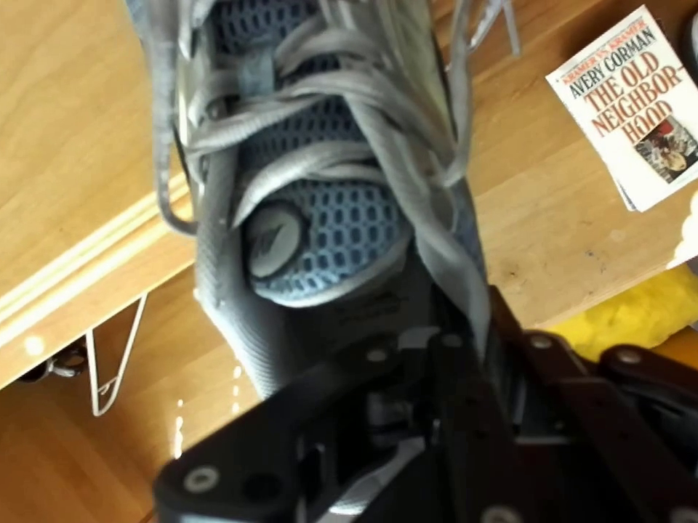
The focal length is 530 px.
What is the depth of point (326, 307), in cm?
14.6
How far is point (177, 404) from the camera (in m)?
0.758
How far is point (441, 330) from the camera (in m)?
0.141
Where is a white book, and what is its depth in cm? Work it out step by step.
Pixel: (624, 88)
Endpoints: (595, 41), (685, 183)
Span in pixels = √((685 - 595)² + (183 - 41)²) = 168 px
Actual span ≈ 17.4 cm
Distance = focal length · actual span / span in pixels = 530 · 17.4 / 168 = 54.9 cm
